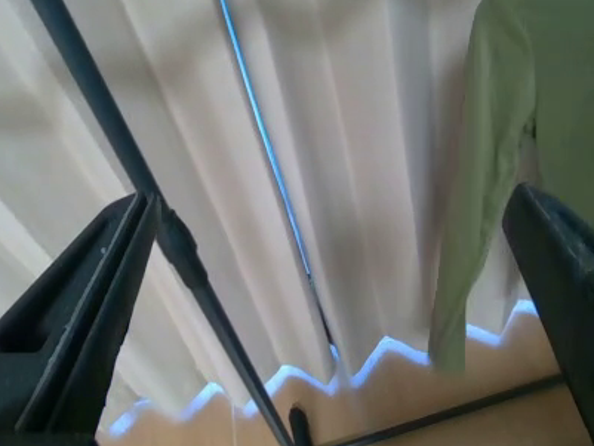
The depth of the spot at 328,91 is 58.2 centimetres.
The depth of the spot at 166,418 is 110.9 centimetres.
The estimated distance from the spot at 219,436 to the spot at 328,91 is 81.4 centimetres.
